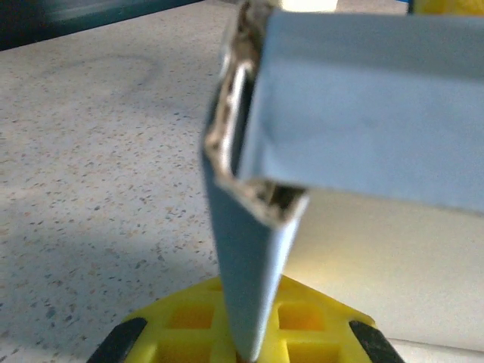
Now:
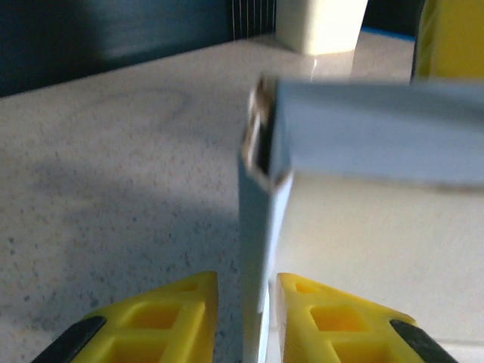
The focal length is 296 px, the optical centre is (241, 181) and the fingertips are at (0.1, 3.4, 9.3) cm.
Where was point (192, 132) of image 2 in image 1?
[160, 104]
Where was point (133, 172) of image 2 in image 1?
[93, 153]
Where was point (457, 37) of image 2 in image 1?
out of view
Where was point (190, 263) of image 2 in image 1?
[163, 257]
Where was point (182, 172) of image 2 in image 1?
[150, 150]
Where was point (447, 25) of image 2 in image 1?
out of view
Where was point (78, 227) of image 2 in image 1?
[29, 221]
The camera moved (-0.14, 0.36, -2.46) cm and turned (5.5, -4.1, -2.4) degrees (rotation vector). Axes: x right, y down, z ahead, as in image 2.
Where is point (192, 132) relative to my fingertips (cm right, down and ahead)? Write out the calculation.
Match in image 1: (160, 104)
Lens distortion: small
Corrected for the turn = (160, 104) rotated by (-5.5, 4.1, 2.4) degrees = (186, 132)
Parallax in x = 186 - 192 = -6 px, too small to triangulate
Estimated depth ≈ 30.0 cm
Right of the camera = (x - centre x) · depth / focal length = (192 - 241) · 30.0 / 296 = -5.0 cm
Down from the camera = (y - centre y) · depth / focal length = (132 - 181) · 30.0 / 296 = -5.0 cm
Offset = (right, down, depth) - fingertips = (-5.0, -5.0, 30.0) - (0.1, 3.4, 9.3) = (-5.1, -8.4, 20.7) cm
If I closed now, would that point be between the fingertips? no
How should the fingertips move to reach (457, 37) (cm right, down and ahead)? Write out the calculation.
Match in image 1: out of view, so can't triangulate
Estimated depth ≈ 8.1 cm
Right of the camera = (x - centre x) · depth / focal length = (457 - 241) · 8.1 / 296 = 5.9 cm
Down from the camera = (y - centre y) · depth / focal length = (37 - 181) · 8.1 / 296 = -3.9 cm
Offset = (right, down, depth) - fingertips = (5.9, -3.9, 8.1) - (0.1, 3.4, 9.3) = (5.8, -7.3, -1.2) cm
If I closed now, would that point be between the fingertips? no
